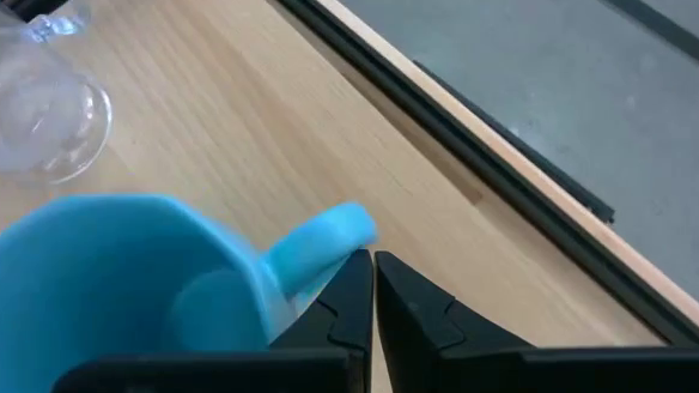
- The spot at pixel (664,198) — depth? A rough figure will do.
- Close to 103 cm.
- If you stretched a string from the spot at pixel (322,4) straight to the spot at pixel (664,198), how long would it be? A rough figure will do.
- My estimate is 110 cm.
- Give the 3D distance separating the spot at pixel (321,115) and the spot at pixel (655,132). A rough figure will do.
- About 124 cm.
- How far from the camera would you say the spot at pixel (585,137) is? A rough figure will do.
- It's 108 cm away.
